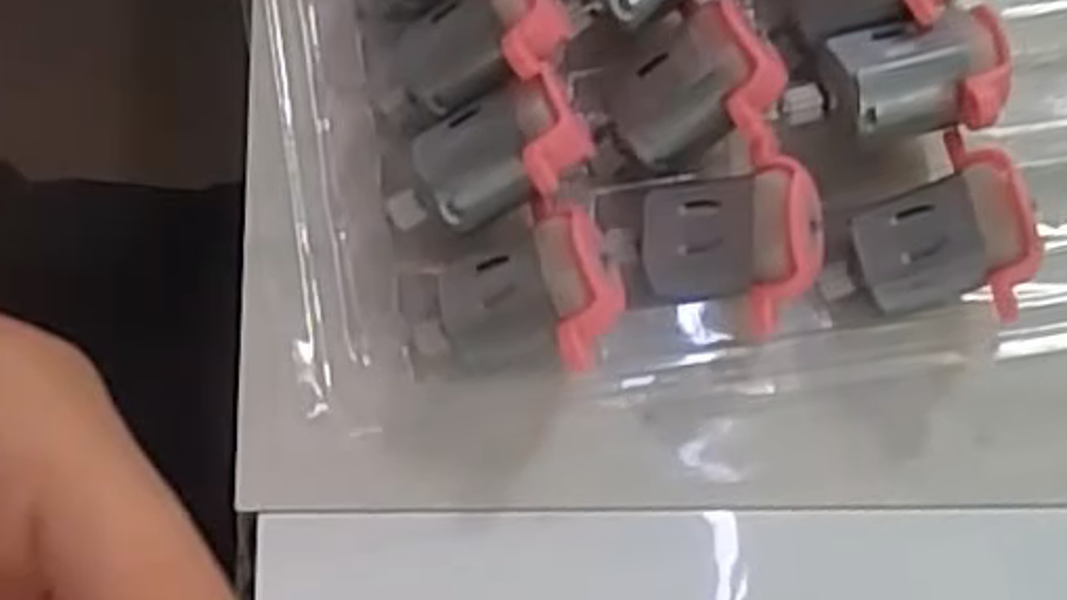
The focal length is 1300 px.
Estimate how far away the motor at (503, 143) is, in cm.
21.6
